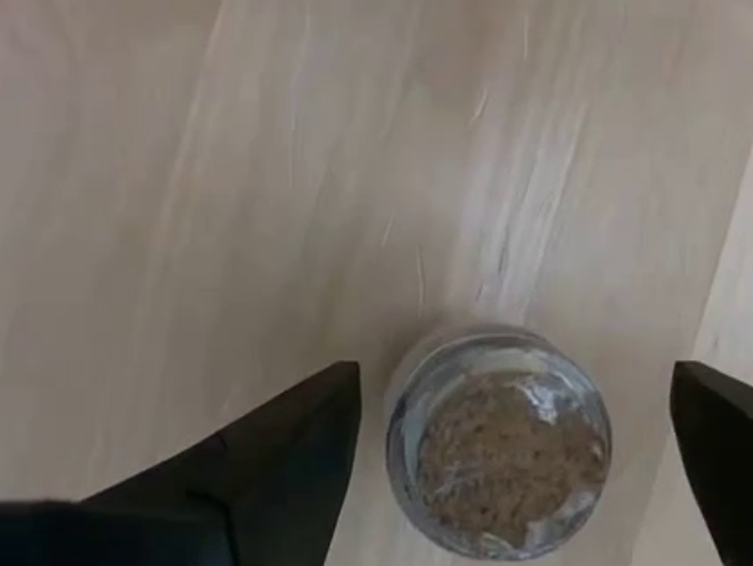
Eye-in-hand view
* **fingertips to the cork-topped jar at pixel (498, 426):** 2.0 cm
